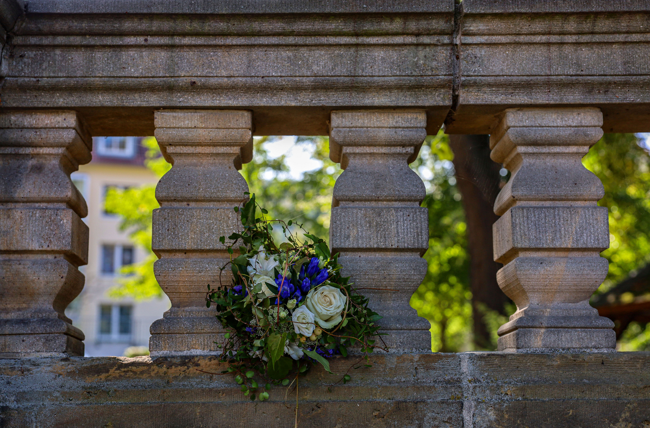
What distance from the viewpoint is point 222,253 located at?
2.79 meters

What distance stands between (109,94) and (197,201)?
691mm

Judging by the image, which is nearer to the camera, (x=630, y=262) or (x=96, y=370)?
(x=96, y=370)

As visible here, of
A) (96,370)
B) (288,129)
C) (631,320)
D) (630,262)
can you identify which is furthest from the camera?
(630,262)

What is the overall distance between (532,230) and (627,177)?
21.3 feet

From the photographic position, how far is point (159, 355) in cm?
268

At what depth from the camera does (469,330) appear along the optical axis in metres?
15.3

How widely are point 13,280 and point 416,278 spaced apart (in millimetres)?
1874

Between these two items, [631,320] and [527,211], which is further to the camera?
[631,320]

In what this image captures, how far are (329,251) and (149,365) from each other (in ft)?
3.16

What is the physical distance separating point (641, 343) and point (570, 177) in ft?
32.8

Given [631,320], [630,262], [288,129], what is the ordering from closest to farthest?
[288,129] < [631,320] < [630,262]

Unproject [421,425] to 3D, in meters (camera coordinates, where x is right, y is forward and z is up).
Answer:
(0.42, 2.59, -0.93)

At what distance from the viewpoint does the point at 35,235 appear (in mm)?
2758

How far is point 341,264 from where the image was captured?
2.77m

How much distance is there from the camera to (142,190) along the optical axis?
12031 millimetres

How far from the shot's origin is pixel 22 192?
2811 mm

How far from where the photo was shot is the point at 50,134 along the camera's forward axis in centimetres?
289

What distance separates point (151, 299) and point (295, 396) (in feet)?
73.9

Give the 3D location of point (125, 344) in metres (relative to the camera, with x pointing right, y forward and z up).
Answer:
(-7.85, 23.19, -5.13)

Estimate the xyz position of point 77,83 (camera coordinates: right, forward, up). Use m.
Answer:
(-1.20, 2.85, 0.63)

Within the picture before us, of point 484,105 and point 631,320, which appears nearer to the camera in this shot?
point 484,105

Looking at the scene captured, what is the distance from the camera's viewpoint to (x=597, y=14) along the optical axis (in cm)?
286
